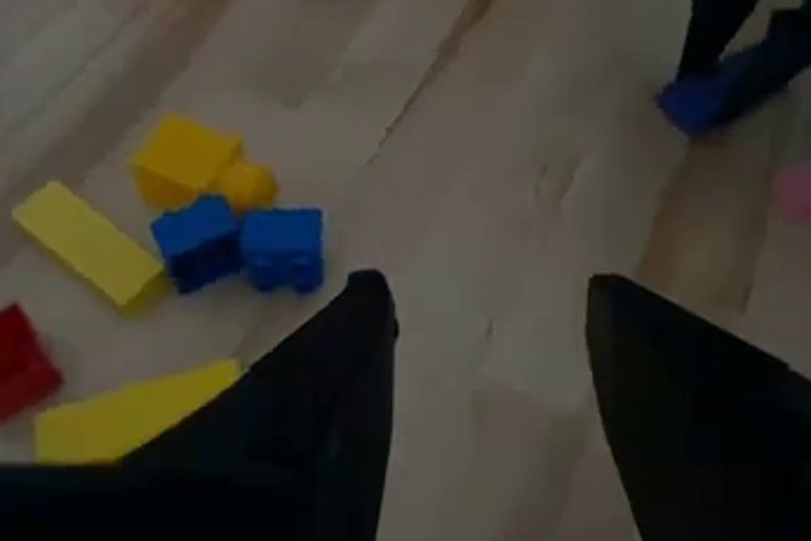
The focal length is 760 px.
Check whether the small blue block at (196, 234) measures more than 8cm from side to side. (Y/N)
=> N
depth from camera for the yellow block at (59, 219)
Roughly is fine. Answer in a sentence.
=> It's roughly 33cm from the lens.
